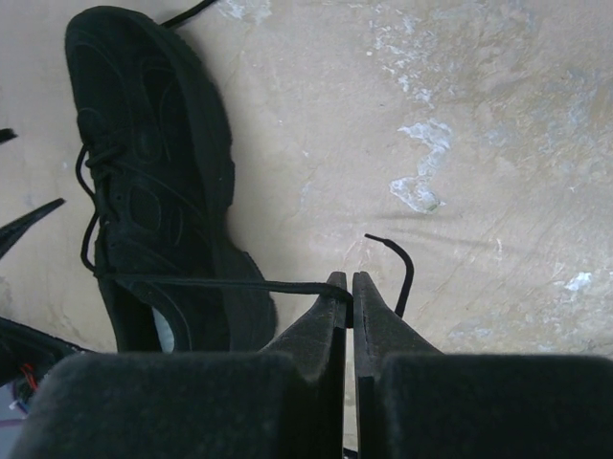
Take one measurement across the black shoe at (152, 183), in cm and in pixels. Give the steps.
Actual size ≈ 9.5 cm
Edges: (93, 199), (233, 163)
Size in pixels = √((233 − 93)² + (199 − 163)²) = 145 px
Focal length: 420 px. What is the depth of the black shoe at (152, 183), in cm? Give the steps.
Depth = focal length × actual size / size in pixels = 420 × 9.5 / 145 = 27.5 cm
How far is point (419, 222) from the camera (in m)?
0.274
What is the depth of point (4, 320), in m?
0.538
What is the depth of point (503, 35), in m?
0.220
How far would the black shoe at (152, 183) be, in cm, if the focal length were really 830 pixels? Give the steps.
Depth = focal length × actual size / size in pixels = 830 × 9.5 / 145 = 54.4 cm
